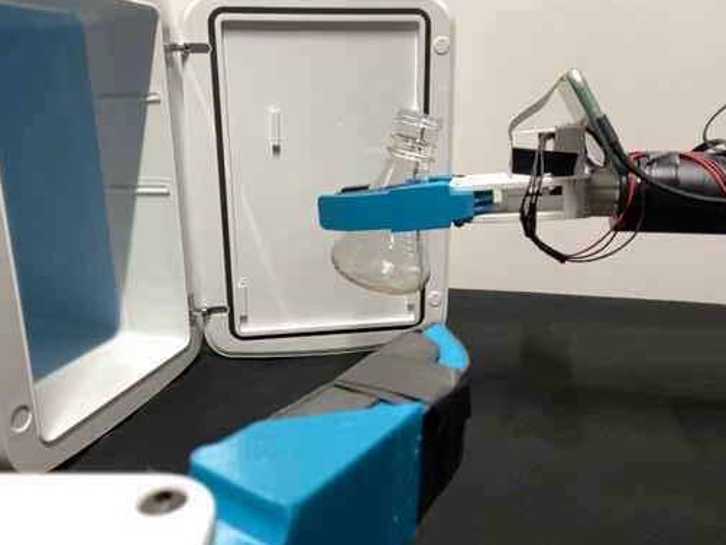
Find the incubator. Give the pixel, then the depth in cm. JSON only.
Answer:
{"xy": [57, 191], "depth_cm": 63.1}

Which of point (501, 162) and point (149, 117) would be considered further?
point (501, 162)

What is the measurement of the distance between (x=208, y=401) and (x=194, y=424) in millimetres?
42

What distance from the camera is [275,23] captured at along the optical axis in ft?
1.940

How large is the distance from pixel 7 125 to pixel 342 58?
1.048 ft

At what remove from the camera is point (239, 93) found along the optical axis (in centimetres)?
60.3

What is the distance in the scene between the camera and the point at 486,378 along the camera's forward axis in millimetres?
627

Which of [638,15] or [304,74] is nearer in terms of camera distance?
[304,74]

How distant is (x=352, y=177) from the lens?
645 millimetres

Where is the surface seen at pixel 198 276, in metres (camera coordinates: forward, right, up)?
(0.642, -0.165, -0.004)

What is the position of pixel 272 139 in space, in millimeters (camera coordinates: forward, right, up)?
(621, -87, 128)

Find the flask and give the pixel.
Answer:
(388, 256)

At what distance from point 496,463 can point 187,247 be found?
35.2cm

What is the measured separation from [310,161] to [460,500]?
13.66 inches

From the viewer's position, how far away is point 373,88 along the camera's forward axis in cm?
62.7

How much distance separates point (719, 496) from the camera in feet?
1.477

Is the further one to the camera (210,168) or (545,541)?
(210,168)

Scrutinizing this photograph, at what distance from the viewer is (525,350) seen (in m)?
0.689

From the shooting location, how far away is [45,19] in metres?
0.563
